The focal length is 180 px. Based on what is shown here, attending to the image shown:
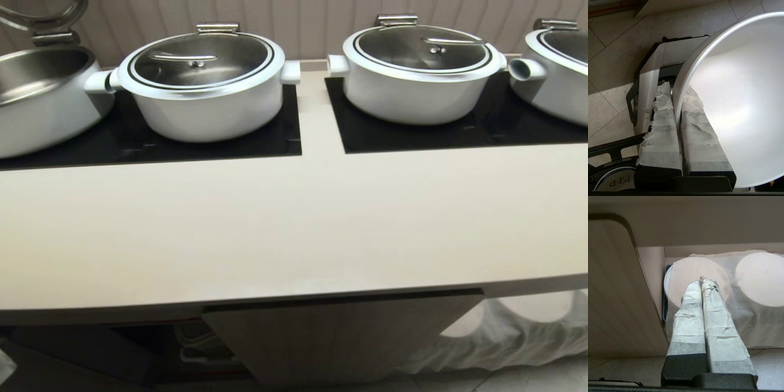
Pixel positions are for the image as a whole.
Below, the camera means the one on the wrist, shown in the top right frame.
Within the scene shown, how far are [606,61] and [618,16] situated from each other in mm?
220

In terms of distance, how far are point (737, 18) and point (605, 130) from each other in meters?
0.991

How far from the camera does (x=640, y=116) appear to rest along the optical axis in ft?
2.573

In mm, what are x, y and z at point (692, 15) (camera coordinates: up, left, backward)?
(445, -33, -985)

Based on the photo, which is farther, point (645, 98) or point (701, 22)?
point (701, 22)

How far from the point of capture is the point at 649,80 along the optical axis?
28.47 inches

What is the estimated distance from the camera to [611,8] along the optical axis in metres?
0.738

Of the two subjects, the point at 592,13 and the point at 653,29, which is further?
the point at 653,29

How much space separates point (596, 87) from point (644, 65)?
1.069ft

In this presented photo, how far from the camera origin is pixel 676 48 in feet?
2.449

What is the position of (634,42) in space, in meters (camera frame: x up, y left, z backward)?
(0.286, 0.266, -0.896)

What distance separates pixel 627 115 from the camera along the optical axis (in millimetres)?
976

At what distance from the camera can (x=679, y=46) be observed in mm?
751

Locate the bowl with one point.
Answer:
[758,95]

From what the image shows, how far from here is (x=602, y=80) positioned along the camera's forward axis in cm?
86.9

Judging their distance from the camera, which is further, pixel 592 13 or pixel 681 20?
pixel 681 20

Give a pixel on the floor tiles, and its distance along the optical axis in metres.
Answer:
(600,62), 0.846 metres

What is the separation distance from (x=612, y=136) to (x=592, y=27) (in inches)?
23.24

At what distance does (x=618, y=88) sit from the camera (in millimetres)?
915
